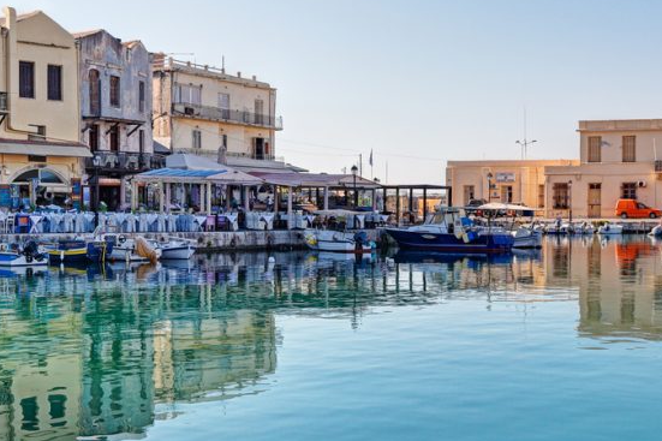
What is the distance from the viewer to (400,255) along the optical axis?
1923 inches

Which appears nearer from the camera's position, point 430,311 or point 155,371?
point 155,371

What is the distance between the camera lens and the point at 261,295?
1052 inches

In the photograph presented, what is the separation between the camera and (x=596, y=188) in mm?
79772

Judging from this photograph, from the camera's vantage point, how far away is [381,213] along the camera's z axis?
2300 inches

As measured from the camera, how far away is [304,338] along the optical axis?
61.6 feet

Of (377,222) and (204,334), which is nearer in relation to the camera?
(204,334)

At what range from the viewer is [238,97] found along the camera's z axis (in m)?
59.0

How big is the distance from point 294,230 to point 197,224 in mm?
6793

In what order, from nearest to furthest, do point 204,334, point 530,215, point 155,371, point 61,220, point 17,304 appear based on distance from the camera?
1. point 155,371
2. point 204,334
3. point 17,304
4. point 61,220
5. point 530,215

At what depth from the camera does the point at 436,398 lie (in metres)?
13.4

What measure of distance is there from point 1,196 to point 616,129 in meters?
53.2

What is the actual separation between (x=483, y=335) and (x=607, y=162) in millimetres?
62648

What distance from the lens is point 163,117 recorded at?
53295 millimetres

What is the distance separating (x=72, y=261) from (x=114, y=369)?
72.3 feet

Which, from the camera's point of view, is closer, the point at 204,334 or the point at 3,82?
the point at 204,334

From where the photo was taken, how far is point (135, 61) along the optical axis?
49.0 m

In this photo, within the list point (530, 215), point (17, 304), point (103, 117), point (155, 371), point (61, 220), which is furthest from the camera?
point (530, 215)

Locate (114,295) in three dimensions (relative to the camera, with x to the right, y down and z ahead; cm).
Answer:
(-582, 201, 2553)

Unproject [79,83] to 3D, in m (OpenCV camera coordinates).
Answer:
(-12.10, -6.62, 45.41)

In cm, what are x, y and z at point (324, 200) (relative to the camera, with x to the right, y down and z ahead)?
(-41, -129, 6099)

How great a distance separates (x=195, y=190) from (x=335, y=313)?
31296 mm

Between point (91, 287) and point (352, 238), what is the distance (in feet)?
66.7
